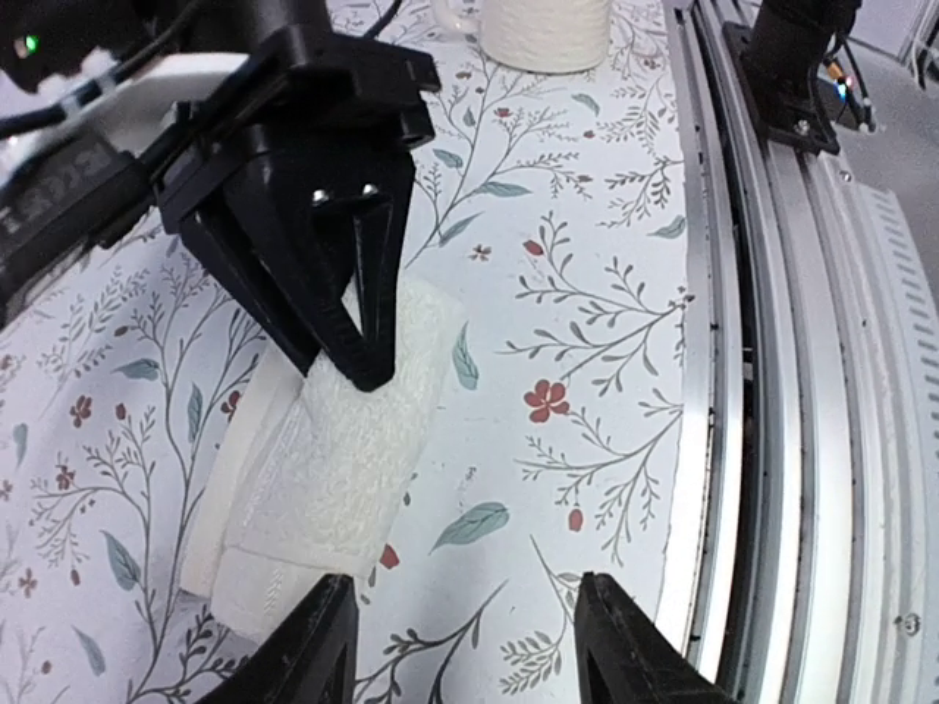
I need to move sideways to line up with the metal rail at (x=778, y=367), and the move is 14.4 centimetres right.
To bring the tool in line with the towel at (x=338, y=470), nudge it left.
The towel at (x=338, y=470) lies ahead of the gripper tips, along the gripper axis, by 5.0 centimetres.
